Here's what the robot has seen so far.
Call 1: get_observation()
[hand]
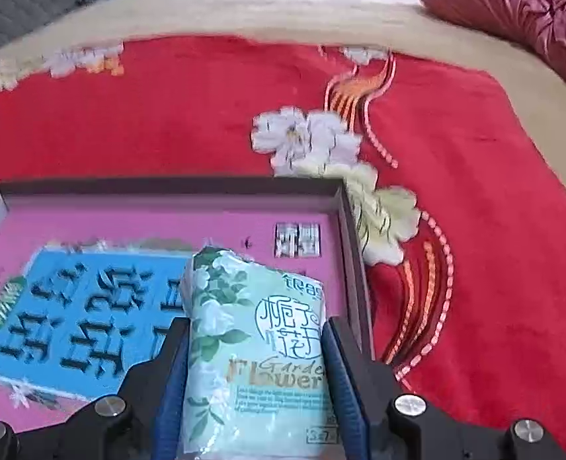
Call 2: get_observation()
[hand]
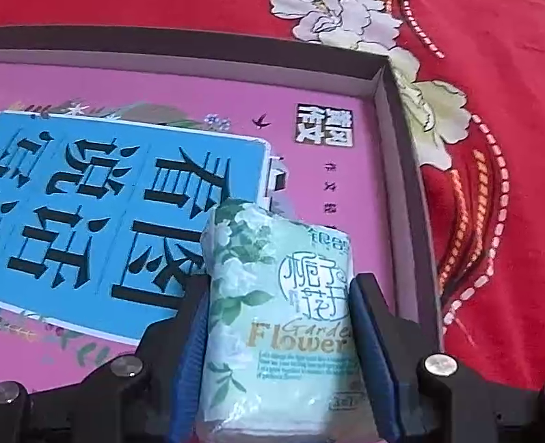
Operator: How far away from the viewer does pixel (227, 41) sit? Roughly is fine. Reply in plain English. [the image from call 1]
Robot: The distance from the camera to pixel (227, 41) comes out to 52 centimetres.
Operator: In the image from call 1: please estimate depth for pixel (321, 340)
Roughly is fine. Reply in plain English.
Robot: The distance from the camera to pixel (321, 340) comes out to 11 centimetres.
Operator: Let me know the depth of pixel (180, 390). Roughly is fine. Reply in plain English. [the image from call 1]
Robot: Measured from the camera, pixel (180, 390) is 9 centimetres away.
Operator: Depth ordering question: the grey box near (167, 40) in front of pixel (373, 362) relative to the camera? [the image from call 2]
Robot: No.
